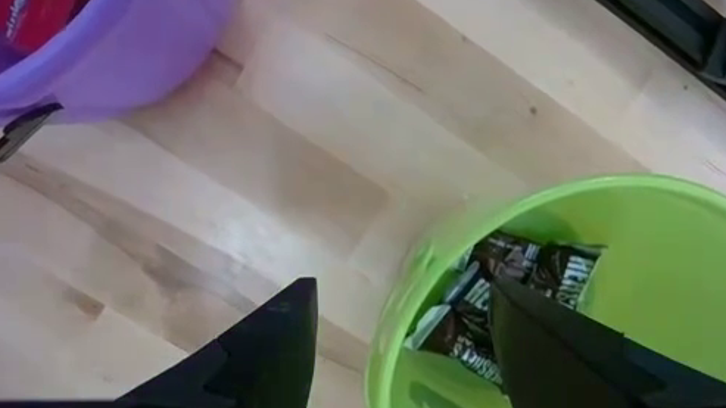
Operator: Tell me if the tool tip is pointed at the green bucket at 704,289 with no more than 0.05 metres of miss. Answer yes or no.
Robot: No
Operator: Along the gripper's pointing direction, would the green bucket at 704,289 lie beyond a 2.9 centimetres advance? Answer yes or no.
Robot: Yes
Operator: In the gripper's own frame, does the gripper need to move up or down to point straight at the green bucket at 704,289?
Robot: Down
